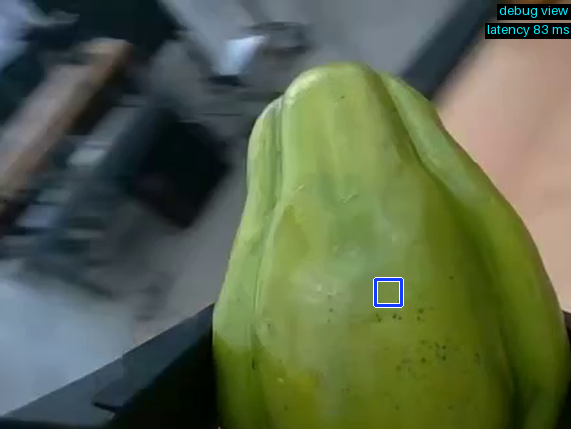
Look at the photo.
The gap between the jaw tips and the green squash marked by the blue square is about 4.4 cm.
